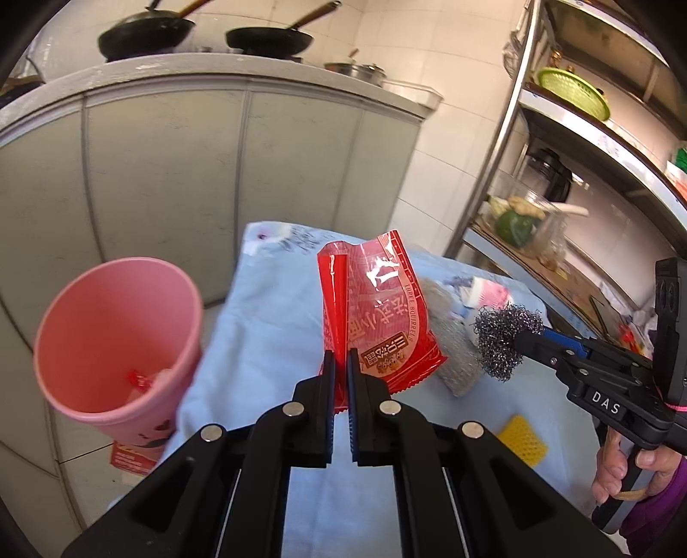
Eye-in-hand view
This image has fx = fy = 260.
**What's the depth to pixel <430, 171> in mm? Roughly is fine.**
1010 mm

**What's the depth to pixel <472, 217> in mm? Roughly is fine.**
583 mm

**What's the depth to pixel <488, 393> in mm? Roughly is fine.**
258 mm

